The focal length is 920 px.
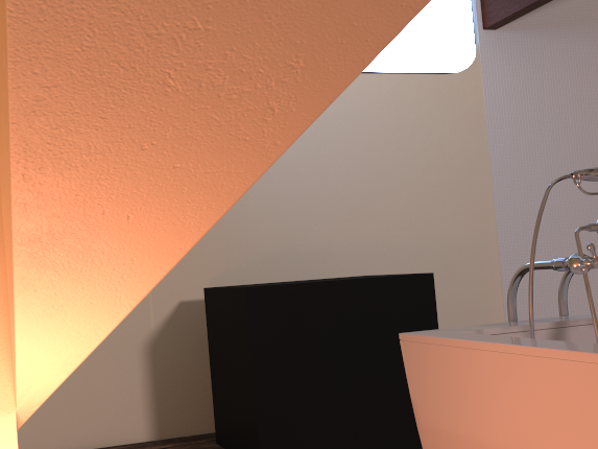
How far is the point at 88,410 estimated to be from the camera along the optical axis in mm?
4702

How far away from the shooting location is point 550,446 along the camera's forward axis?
1658 mm

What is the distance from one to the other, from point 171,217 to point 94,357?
11.8 feet

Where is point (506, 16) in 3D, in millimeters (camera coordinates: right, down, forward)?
(1209, -1212, 5345)

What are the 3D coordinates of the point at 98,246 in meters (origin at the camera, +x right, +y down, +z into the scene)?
(-0.28, 0.03, 1.32)

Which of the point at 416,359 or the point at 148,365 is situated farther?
the point at 148,365

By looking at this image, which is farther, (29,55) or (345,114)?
(345,114)

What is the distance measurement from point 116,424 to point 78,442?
0.65ft

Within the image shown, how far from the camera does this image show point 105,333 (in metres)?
1.55

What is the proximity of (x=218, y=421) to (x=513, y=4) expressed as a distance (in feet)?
9.36

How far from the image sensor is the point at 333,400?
3.93 metres

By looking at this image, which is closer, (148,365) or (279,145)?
(279,145)

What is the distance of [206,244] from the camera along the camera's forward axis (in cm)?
494

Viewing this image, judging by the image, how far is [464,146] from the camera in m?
5.49

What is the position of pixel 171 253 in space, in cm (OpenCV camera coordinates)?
(-19, 4, 137)

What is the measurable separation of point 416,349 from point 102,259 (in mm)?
1012

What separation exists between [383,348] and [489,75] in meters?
2.28

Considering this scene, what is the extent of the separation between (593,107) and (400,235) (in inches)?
62.9

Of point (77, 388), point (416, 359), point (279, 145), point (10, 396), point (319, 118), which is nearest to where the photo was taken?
point (279, 145)

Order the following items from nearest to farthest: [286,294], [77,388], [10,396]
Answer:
[10,396] → [286,294] → [77,388]

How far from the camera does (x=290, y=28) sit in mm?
1026

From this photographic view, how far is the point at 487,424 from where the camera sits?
6.13ft

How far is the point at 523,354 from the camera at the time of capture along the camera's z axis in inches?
67.6
